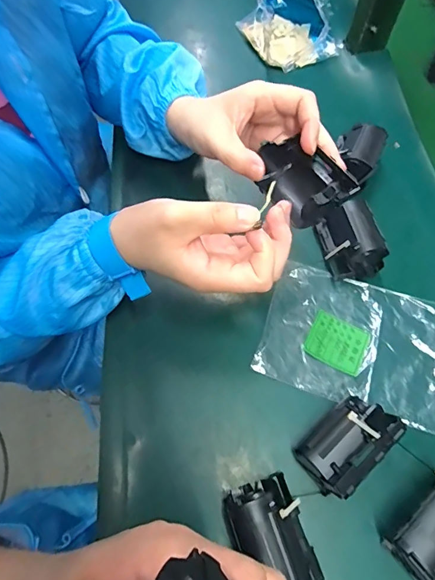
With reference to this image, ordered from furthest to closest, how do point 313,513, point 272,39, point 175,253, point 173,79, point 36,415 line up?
point 36,415 → point 272,39 → point 173,79 → point 313,513 → point 175,253

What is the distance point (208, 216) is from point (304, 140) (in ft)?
0.350

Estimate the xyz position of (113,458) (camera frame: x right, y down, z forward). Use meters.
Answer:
(-0.079, 0.127, 0.318)

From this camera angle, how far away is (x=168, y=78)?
1.202 feet

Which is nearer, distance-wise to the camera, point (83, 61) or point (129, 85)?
point (129, 85)

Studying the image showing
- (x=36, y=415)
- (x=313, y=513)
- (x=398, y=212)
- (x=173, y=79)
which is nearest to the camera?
(x=313, y=513)

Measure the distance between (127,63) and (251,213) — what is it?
0.227 meters

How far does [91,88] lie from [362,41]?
347 millimetres

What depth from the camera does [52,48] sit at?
0.346m

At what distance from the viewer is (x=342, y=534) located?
31.1cm

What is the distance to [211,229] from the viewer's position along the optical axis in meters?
0.268

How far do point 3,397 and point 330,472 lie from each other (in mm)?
970

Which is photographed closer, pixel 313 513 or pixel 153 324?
pixel 313 513

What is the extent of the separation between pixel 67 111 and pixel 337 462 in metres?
0.378

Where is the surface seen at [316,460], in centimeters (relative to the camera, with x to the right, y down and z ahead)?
(7.0, 12.0, 29.5)

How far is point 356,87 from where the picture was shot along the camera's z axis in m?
0.519

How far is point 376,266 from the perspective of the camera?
38.6 cm

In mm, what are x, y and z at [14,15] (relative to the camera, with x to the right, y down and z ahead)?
(-165, -223, 321)

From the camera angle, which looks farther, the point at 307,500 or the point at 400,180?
the point at 400,180

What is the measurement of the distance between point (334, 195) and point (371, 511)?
23.8 cm

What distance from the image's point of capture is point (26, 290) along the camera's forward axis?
30.3 centimetres

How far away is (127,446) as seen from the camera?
0.324m

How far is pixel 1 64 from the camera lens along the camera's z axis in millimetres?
311
